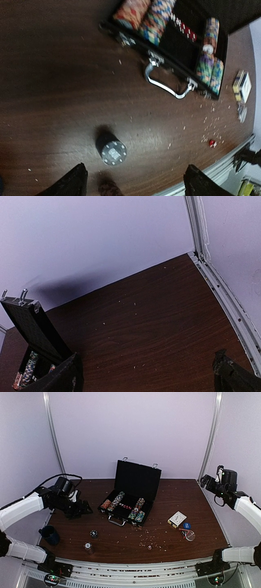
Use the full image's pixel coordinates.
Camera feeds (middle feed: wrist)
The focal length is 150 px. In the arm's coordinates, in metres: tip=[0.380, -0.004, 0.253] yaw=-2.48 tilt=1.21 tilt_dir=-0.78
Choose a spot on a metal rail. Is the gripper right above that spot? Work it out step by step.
Metal rail: pixel (228, 307)
Spot straight below the gripper: (186, 387)
Error right in the image ~ 0.137 m
Error up in the image ~ 0.180 m
Image right, in the arm's axes = (cos(yaw), sin(yaw)) = (cos(-2.48), sin(-2.48)) = (-0.789, -0.614)
Image up, in the arm's axes = (-sin(yaw), cos(yaw)) = (0.614, -0.789)
Move = error right * image right + error up * image up = 0.137 * (-0.789, -0.614) + 0.180 * (0.614, -0.789) = (0.002, -0.226) m
Target = tip + move = (0.380, -0.004) + (0.002, -0.226) = (0.382, -0.230) m
Length of the move = sqrt(0.002**2 + (-0.226)**2) = 0.226 m
Lined up (within 0.02 m)? 0.226 >= 0.02, so no
